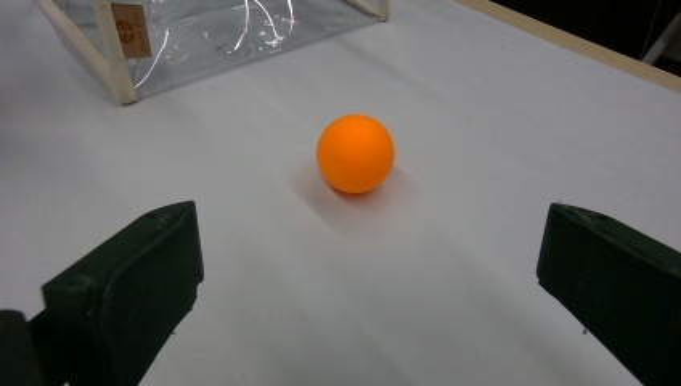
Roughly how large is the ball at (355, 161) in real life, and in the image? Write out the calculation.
Physical size ≈ 3.9 cm
Edge pixels: (355, 114), (355, 193)
Size in pixels = 193 - 114 = 79 px
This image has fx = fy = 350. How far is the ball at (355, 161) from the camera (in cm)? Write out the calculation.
Depth = focal length * physical size / size in pixels = 350 * 3.9 / 79 = 17.3 cm
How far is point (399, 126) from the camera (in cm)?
23.4
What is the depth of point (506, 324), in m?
0.148
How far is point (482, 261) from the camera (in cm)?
16.8
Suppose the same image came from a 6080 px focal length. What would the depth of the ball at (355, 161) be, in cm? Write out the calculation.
Depth = focal length * physical size / size in pixels = 6080 * 3.9 / 79 = 300.2 cm
